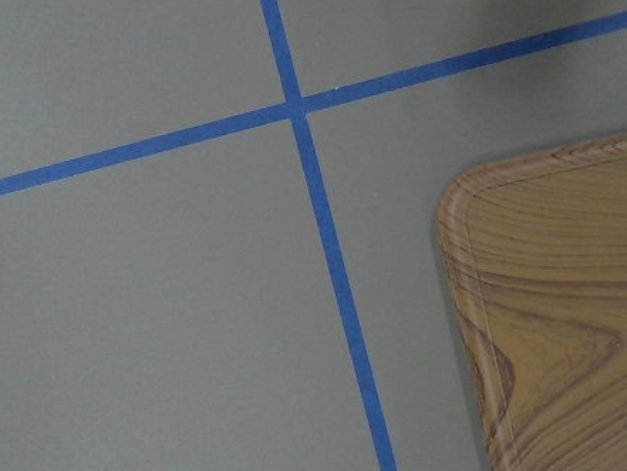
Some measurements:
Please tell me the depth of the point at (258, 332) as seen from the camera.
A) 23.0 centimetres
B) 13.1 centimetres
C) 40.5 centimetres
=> C
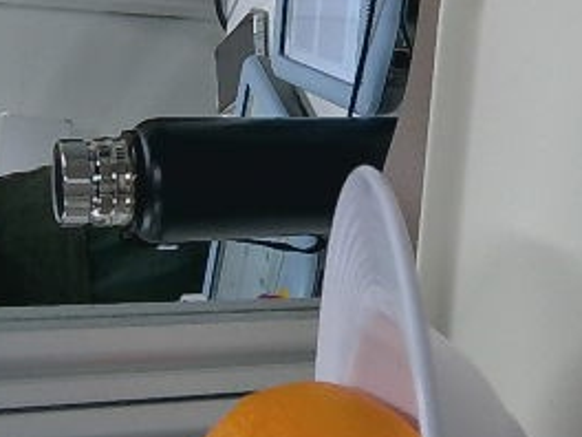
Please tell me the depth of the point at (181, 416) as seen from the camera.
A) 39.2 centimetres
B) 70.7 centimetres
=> A
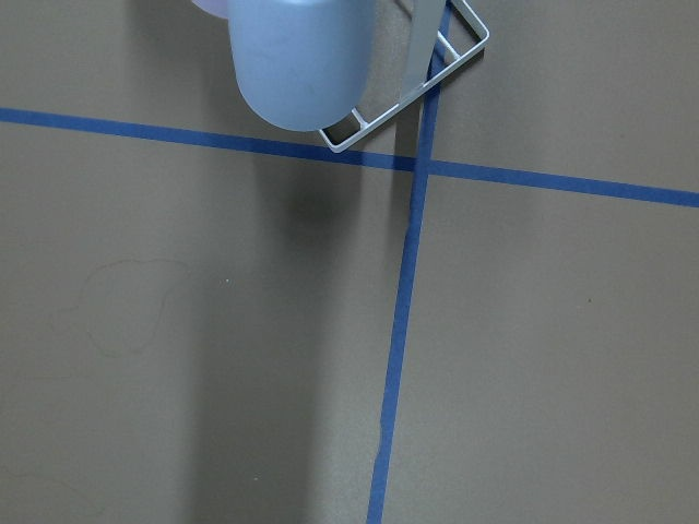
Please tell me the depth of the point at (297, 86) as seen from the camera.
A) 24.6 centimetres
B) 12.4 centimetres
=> A
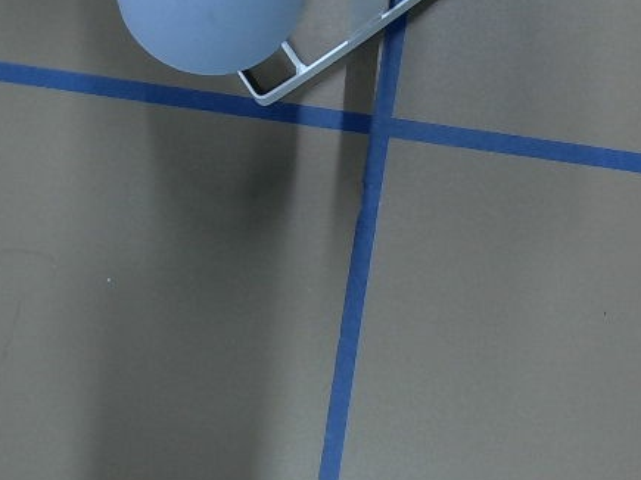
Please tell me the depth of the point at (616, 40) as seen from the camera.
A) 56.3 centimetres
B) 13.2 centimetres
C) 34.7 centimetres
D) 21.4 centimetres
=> C
